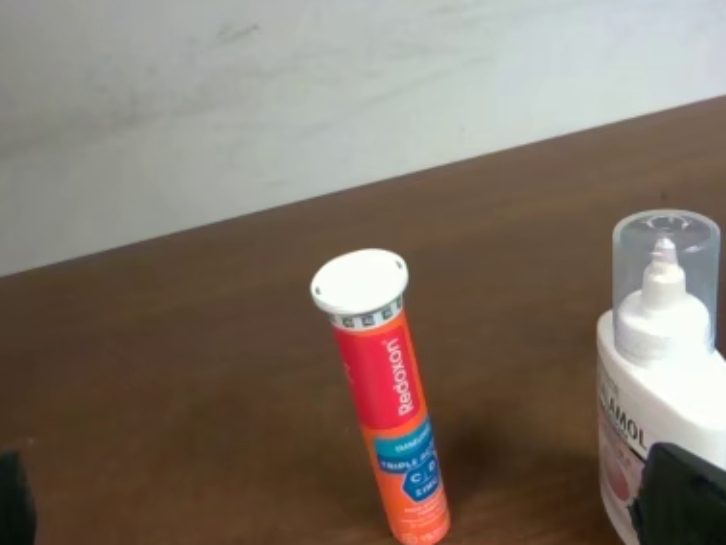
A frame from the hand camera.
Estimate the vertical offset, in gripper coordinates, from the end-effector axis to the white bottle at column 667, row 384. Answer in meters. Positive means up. -0.051
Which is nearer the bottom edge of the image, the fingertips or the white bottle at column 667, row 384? the fingertips
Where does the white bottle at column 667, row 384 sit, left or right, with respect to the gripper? right
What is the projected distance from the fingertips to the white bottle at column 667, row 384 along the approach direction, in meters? 0.091
